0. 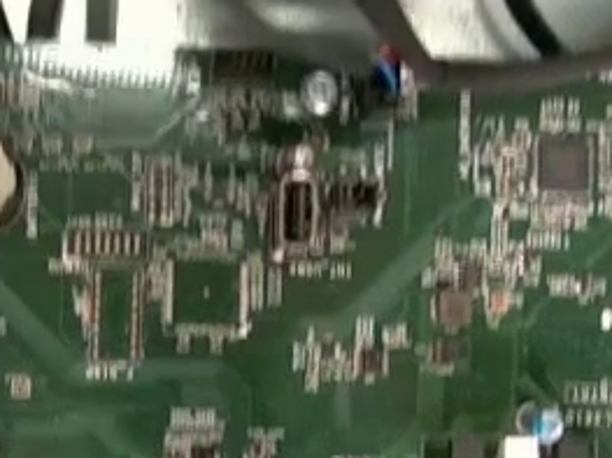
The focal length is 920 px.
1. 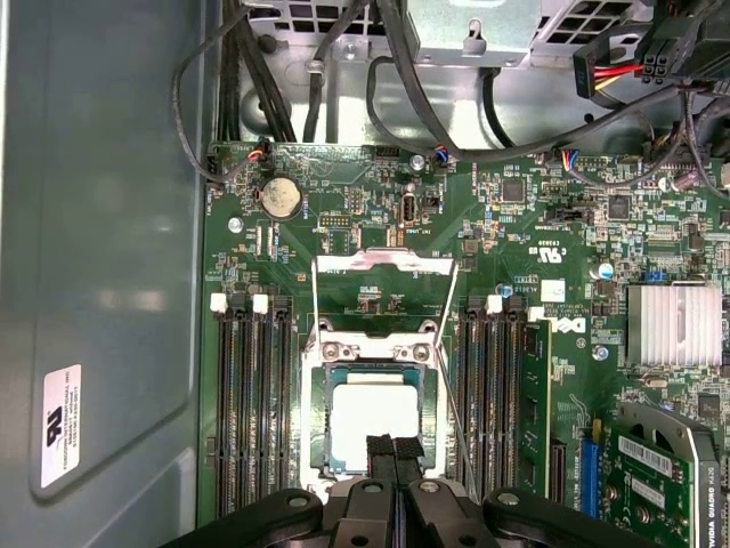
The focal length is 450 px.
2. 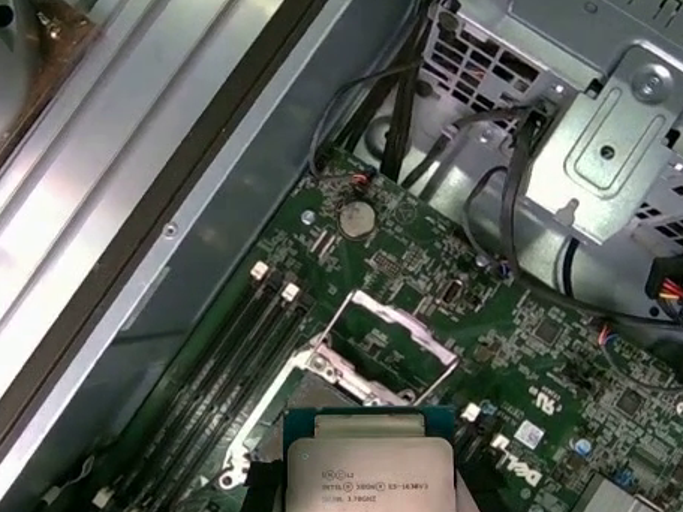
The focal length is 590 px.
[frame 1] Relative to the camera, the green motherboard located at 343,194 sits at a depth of 23.8 centimeters.
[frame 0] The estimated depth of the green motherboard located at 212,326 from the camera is 18.7 centimeters.
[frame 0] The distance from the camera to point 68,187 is 18.7 centimeters.
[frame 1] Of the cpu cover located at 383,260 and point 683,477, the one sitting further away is the cpu cover located at 383,260.
